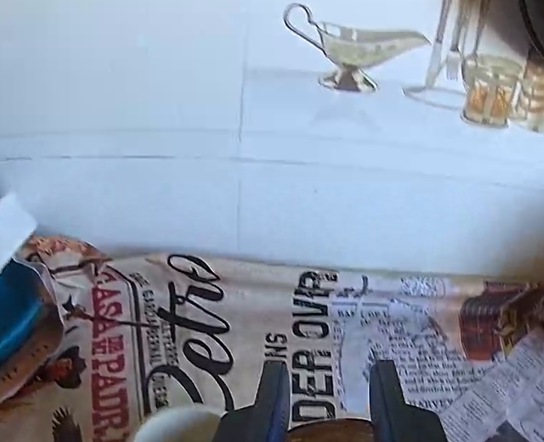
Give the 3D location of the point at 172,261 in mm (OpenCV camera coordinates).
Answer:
(-108, 42, 463)

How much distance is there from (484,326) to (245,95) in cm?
39.1

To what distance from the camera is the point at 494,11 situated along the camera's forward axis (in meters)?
0.342

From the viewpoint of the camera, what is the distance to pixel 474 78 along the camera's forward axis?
0.380 m

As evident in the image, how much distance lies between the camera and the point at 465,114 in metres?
0.400

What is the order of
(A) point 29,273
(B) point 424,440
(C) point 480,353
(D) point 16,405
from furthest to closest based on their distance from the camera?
1. (C) point 480,353
2. (A) point 29,273
3. (D) point 16,405
4. (B) point 424,440

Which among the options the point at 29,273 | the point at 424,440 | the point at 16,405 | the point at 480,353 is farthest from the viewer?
the point at 480,353

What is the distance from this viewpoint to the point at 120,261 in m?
0.462

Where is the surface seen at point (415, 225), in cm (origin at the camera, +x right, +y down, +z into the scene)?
(15.9, 0.4, 46.9)

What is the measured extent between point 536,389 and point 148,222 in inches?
18.82

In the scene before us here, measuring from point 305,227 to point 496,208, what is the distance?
0.722 ft

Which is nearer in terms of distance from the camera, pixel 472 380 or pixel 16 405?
pixel 16 405

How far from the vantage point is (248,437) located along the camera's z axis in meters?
0.084

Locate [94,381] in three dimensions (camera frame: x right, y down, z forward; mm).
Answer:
(-185, 156, 396)

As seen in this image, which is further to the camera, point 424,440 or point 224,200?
point 224,200

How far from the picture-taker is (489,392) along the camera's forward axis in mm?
395

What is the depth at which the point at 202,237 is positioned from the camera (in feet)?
1.597

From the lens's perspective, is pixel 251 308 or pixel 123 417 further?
pixel 251 308

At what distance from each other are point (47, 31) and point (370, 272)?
0.443 meters

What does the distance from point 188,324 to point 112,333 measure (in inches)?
3.49

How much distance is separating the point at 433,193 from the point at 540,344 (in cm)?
24.2

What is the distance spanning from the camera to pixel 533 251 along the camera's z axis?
18.72 inches

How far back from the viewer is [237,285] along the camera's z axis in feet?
1.606
